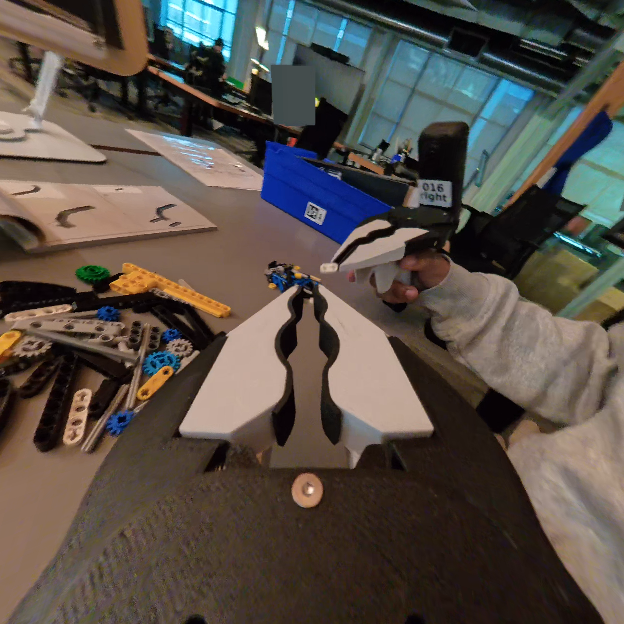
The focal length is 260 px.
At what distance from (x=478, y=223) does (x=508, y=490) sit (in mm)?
2719

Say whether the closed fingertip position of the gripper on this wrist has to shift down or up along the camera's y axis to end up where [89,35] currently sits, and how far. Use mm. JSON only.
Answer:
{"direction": "up", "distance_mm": 299}

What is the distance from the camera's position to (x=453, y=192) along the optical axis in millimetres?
278

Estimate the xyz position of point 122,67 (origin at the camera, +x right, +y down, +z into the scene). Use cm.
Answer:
(-24.8, -32.0, 34.3)

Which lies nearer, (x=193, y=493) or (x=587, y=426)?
(x=193, y=493)

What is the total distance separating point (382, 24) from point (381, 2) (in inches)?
18.72

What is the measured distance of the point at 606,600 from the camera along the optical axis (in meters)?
0.134

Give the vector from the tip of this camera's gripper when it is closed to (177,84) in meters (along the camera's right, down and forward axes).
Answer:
(-0.993, -1.666, 1.783)

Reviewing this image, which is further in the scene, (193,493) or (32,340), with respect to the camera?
(32,340)

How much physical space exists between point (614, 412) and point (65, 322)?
1.378 ft

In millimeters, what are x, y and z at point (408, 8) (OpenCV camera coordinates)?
(1616, -5081, 4389)

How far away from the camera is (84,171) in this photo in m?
0.357

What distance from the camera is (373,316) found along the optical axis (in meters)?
0.347

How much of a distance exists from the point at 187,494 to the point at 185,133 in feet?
9.204

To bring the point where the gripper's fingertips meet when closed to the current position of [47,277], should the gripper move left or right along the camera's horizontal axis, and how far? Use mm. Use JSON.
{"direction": "left", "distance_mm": 207}

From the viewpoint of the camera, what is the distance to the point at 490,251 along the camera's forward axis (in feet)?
6.892

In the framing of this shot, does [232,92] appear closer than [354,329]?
No

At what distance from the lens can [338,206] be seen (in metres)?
0.478

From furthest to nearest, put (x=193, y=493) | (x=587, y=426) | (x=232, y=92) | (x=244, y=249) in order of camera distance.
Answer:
(x=232, y=92), (x=244, y=249), (x=587, y=426), (x=193, y=493)

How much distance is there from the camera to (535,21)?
10.916 feet

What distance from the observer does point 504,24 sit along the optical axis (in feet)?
11.664

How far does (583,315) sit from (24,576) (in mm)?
4827

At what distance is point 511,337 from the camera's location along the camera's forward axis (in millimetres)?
324

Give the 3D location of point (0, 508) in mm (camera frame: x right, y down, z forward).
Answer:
(-129, 82, 109)

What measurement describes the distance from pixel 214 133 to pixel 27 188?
17.164ft

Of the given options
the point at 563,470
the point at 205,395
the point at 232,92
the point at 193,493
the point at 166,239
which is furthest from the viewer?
the point at 232,92

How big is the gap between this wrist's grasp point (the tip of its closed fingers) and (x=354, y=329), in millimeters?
60
